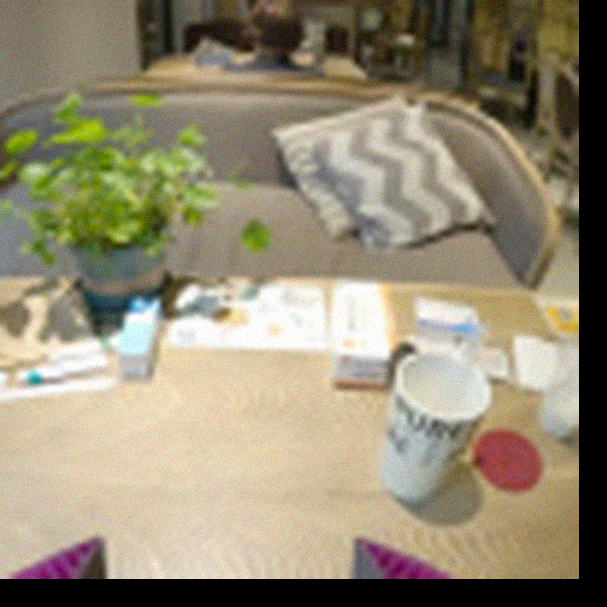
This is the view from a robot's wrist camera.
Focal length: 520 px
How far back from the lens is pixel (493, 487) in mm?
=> 500 mm, roughly.
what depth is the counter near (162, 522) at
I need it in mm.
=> The camera is 443 mm from the counter near (162, 522).
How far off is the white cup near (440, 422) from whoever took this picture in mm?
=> About 410 mm.
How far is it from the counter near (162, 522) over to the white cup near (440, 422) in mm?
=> About 273 mm, straight-line.
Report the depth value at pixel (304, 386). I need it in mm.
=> Pixel (304, 386) sits about 614 mm away.
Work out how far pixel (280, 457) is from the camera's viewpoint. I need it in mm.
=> Somewhere near 522 mm.
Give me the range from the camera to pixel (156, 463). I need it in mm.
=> Pixel (156, 463) sits about 502 mm away.
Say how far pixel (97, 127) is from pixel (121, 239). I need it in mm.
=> Approximately 141 mm.
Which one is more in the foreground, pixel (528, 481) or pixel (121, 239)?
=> Should be pixel (528, 481).
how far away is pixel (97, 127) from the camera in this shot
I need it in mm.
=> It's about 551 mm away.
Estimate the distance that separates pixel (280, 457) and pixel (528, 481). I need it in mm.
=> Straight line: 284 mm.
